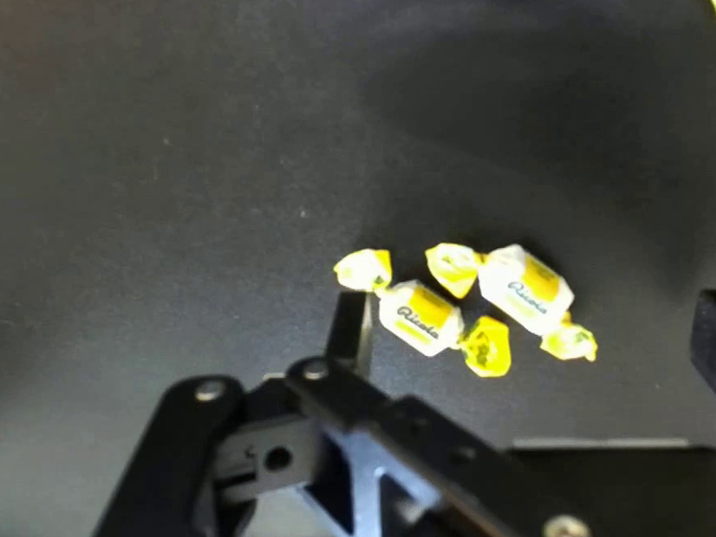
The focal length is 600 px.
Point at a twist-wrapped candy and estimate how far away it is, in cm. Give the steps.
Location: (422, 319)
Edge pixels: (338, 261), (509, 368)
Size in pixels = √((509 - 338)² + (368 - 261)²) = 202 px
Actual size ≈ 6.1 cm
Depth = focal length · actual size / size in pixels = 600 · 6.1 / 202 = 18.1 cm
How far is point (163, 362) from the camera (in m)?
0.217
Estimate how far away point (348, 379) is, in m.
0.113
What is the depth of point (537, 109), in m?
0.158
